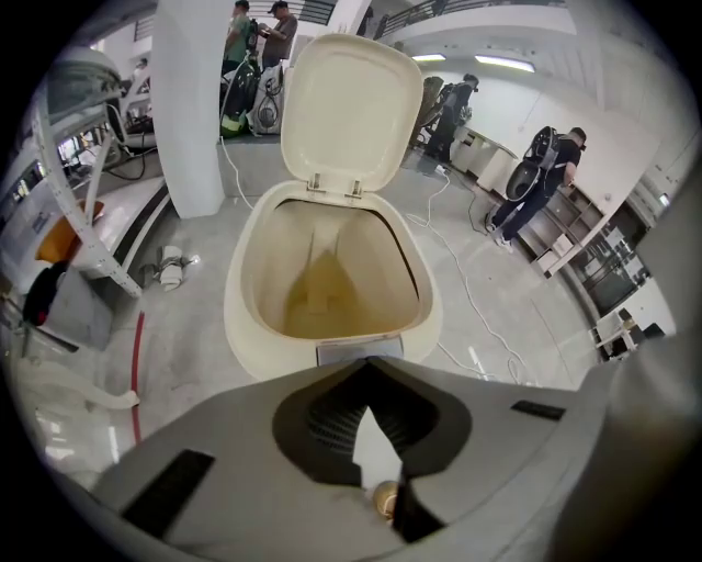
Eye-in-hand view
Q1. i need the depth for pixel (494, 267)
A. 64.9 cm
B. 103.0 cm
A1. B.

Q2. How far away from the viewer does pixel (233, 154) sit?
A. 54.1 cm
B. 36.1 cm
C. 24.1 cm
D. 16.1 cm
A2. A.

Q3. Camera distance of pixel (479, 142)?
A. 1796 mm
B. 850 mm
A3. A.

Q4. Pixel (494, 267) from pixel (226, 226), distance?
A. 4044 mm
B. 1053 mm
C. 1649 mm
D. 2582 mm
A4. C.

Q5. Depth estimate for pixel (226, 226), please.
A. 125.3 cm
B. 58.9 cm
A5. B.

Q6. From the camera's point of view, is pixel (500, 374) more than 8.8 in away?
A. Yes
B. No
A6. A.

